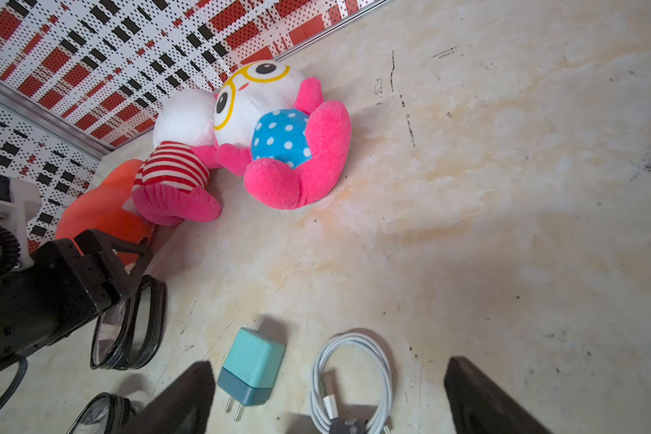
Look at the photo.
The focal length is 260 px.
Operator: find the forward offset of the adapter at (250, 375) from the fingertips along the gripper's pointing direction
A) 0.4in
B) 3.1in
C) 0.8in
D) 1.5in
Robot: B
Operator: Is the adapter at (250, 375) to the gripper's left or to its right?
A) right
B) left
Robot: B
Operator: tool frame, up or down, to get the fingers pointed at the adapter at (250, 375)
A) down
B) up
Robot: A
